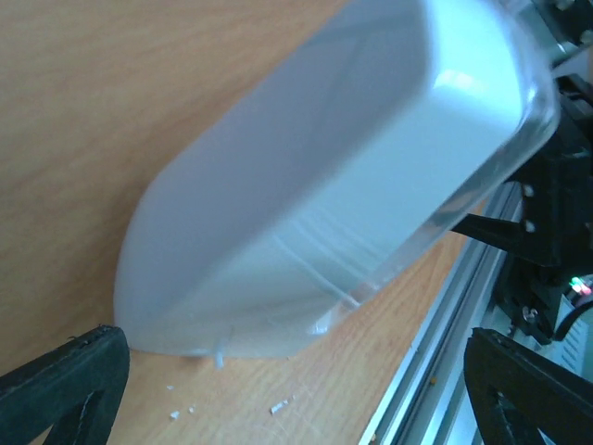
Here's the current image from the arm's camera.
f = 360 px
How much extra depth does pixel (317, 386) have over pixel (466, 108)?
approx. 167 millimetres
Distance between pixel (466, 108) and pixel (156, 97) please
approx. 248 millimetres
Which is further into the scene, pixel (348, 395) or pixel (477, 333)?
pixel (348, 395)
What is the Euclidean distance between pixel (317, 386) and pixel (348, 395)?
approx. 24 millimetres
how far away is pixel (156, 97) from the camera in this shot
approx. 265 millimetres
